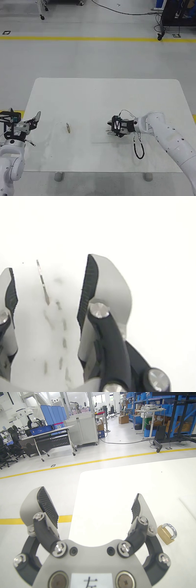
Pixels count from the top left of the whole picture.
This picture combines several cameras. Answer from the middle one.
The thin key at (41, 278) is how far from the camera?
15 cm.
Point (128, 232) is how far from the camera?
18 cm.
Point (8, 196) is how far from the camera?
15 cm.
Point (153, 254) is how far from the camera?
19 cm.
